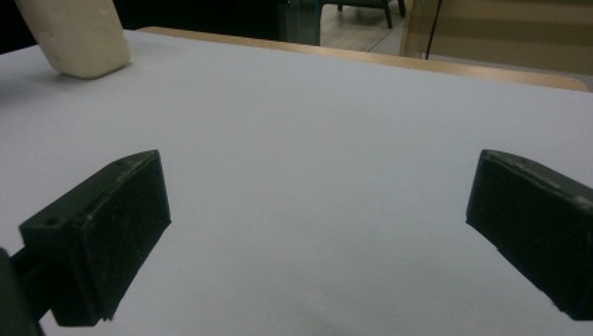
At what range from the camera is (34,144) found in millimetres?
275

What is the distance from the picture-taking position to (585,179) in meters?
0.207

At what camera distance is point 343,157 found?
0.795 feet

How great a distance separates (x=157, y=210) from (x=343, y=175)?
158 millimetres

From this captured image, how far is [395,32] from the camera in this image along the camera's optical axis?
2.988m

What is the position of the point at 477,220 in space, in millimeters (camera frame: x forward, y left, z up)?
(87, -52, -15)

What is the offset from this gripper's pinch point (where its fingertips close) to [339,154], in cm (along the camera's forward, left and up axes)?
(13.4, -2.6, 1.7)

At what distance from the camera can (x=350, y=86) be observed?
0.346 metres

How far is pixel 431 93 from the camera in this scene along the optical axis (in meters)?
0.324

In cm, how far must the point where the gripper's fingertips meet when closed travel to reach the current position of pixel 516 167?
6.0

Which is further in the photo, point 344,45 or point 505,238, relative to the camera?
point 344,45

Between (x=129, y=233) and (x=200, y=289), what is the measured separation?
99 millimetres

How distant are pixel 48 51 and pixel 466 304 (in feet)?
1.653

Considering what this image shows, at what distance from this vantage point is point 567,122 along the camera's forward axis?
264mm

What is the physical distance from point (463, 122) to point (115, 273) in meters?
0.289

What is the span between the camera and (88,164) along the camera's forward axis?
0.817 ft

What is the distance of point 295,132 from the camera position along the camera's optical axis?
275mm

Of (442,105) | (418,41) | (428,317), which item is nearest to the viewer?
(428,317)

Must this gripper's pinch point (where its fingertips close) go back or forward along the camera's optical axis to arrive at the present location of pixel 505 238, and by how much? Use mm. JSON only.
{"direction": "back", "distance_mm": 34}

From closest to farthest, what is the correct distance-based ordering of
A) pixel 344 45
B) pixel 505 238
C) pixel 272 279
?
pixel 505 238 → pixel 272 279 → pixel 344 45

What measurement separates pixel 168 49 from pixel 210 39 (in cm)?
12.2

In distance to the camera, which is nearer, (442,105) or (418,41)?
(442,105)

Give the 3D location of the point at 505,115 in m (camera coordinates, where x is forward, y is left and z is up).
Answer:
(0.280, -0.194, 0.048)

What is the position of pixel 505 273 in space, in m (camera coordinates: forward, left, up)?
(0.156, -0.109, -0.055)

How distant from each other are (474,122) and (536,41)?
1349 millimetres

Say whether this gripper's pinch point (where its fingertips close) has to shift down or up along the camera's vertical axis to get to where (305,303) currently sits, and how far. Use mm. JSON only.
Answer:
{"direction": "down", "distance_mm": 61}
